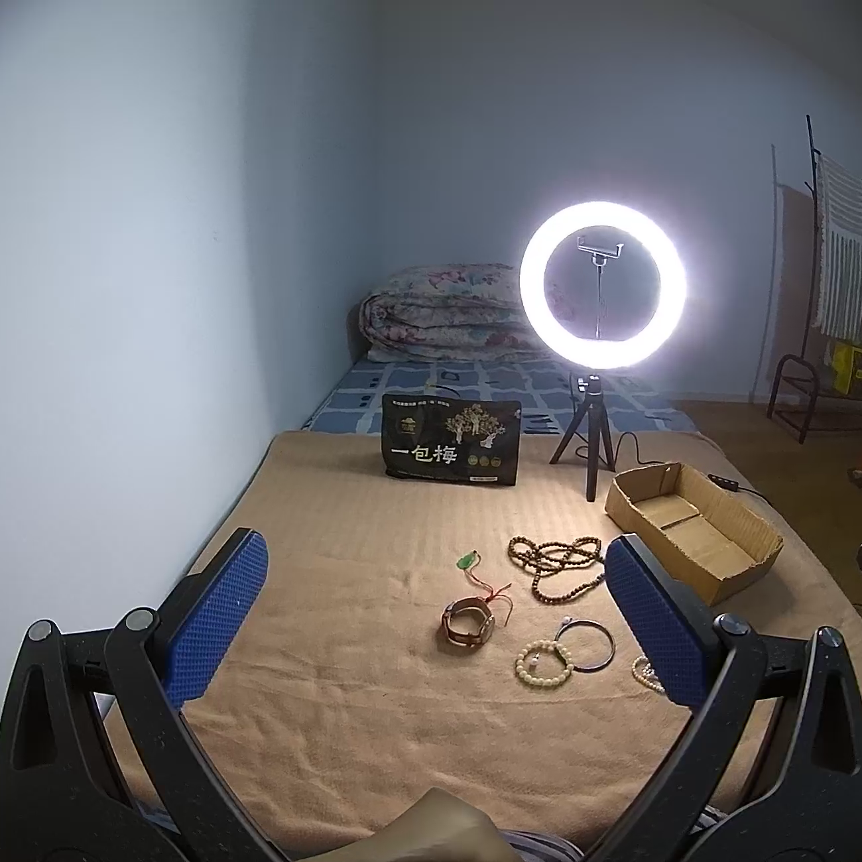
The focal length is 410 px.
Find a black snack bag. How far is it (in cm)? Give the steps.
Position in the image: (431, 438)
Endpoints: (381, 434), (518, 443)
Apparent size = √((518 − 381)² + (443 − 434)²) = 137 px
Actual size ≈ 23.4 cm
Depth = focal length × actual size / apparent size = 410 × 23.4 / 137 = 70.0 cm
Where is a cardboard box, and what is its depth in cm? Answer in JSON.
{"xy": [704, 537], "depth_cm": 50.8}
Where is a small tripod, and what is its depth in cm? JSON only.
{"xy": [590, 408], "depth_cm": 64.6}
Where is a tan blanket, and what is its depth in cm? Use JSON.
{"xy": [339, 705], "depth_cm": 32.2}
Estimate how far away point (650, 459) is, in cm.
74.7
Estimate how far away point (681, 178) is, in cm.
145.3
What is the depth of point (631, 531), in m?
0.524
